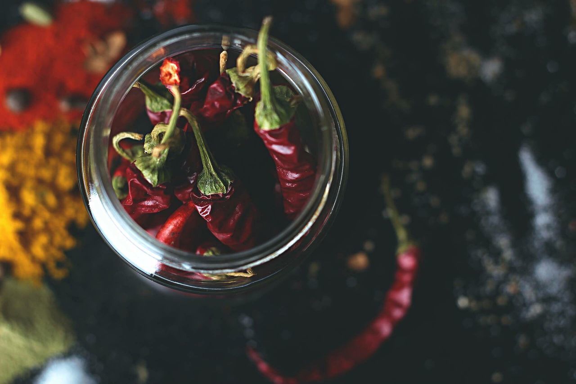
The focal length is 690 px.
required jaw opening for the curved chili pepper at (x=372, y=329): 0.9 cm
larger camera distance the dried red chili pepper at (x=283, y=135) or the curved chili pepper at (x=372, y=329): The curved chili pepper
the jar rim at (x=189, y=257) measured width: 7.2 cm
